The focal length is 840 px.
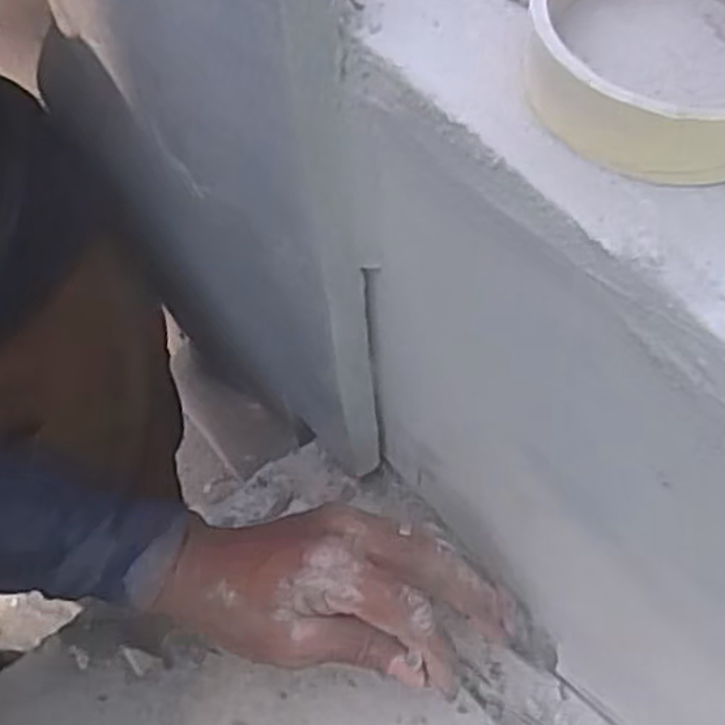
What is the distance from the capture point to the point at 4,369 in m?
0.561

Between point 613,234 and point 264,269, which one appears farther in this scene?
point 264,269

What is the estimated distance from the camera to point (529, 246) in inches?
9.21

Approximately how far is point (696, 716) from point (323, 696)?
209 mm

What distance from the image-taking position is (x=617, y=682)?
16.85 inches

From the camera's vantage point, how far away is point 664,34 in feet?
0.782

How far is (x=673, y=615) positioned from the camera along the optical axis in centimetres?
31.6

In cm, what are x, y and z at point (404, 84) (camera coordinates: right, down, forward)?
(1.2, -8.1, 23.8)

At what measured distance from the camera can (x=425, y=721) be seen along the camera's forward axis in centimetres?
46.7

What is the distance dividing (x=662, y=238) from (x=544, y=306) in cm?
5.4

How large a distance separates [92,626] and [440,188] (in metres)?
0.390

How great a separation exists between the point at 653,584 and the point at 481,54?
203mm

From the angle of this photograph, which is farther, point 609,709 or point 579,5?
point 609,709

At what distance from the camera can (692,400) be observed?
8.36 inches

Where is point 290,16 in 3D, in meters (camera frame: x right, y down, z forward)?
(-0.020, -0.098, 0.232)

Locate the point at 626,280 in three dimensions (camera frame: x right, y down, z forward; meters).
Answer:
(0.067, -0.021, 0.207)

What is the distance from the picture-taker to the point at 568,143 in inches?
8.50

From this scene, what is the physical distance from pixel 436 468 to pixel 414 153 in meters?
0.240

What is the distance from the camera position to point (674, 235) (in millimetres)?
202

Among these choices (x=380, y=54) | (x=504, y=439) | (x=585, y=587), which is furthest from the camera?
(x=585, y=587)

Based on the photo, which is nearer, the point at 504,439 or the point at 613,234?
the point at 613,234

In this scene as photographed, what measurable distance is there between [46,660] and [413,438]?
25.7cm

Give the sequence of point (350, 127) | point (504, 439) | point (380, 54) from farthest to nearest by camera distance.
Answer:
point (504, 439)
point (350, 127)
point (380, 54)
